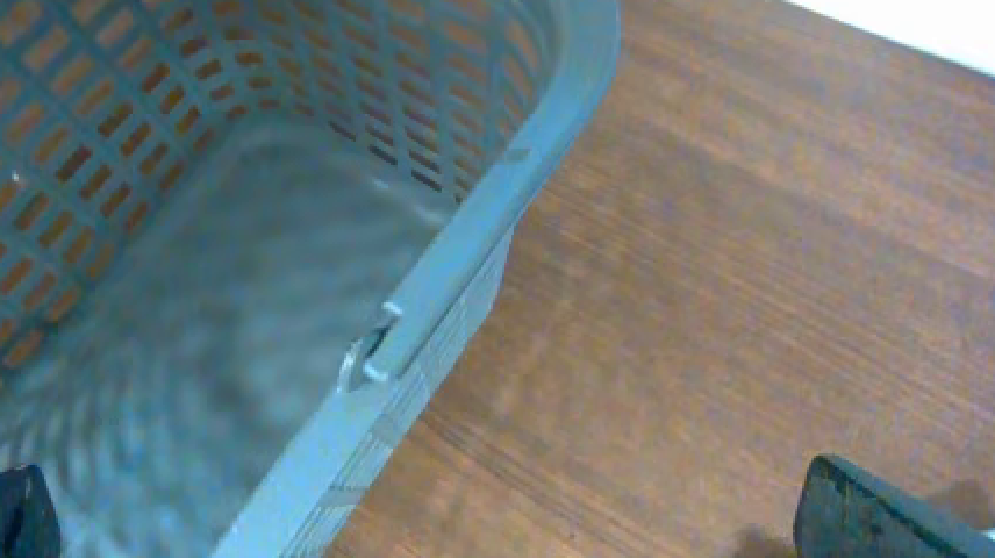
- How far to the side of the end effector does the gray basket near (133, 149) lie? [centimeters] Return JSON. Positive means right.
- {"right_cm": -19.3}
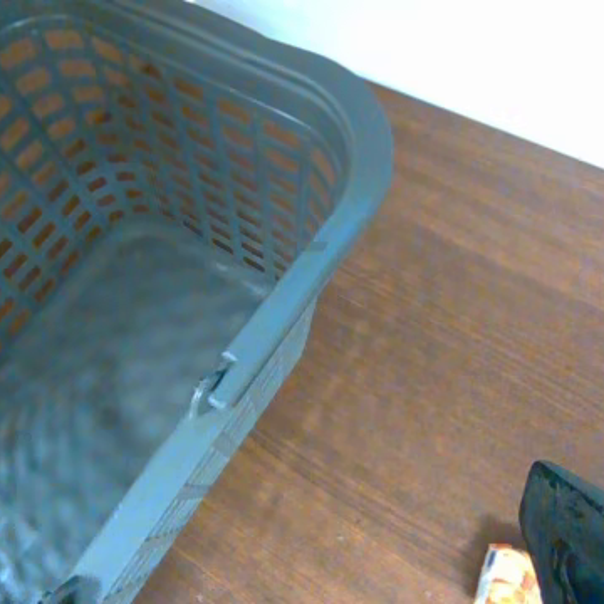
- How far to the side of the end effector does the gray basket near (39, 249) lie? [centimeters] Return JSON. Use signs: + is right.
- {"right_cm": -19.4}
